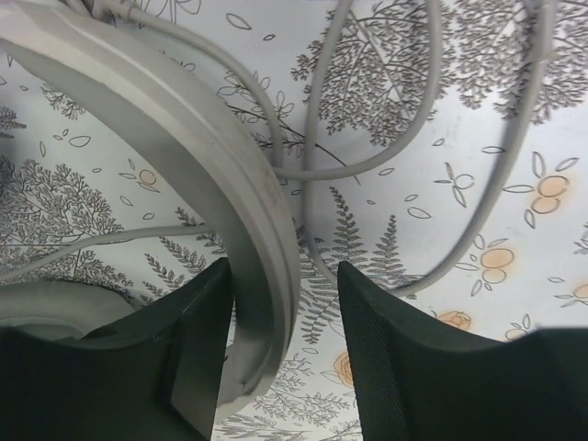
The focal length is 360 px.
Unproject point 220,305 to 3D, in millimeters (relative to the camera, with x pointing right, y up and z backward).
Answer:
(-22, -27, -119)

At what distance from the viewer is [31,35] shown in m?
0.08

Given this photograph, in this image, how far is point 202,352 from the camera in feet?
0.32

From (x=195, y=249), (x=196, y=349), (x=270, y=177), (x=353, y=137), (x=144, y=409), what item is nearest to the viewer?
(x=144, y=409)

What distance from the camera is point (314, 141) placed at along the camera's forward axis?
0.454 feet

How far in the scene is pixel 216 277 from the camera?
11.9 centimetres

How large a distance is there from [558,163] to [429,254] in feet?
0.19

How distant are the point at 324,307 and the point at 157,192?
100 mm

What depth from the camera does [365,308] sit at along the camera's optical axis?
9.4 cm

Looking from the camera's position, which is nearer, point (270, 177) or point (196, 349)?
point (196, 349)

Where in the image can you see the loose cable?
(500,180)

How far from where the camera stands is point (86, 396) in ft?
0.16

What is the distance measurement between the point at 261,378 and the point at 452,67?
136 mm

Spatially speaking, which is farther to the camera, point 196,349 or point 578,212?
point 578,212

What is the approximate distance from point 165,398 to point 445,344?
5.3 cm

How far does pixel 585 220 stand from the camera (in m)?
0.14

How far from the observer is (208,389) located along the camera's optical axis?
0.340ft

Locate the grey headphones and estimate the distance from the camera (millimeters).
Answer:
[175, 129], 90 millimeters

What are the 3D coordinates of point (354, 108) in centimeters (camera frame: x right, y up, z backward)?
(2.4, 4.1, -12.9)
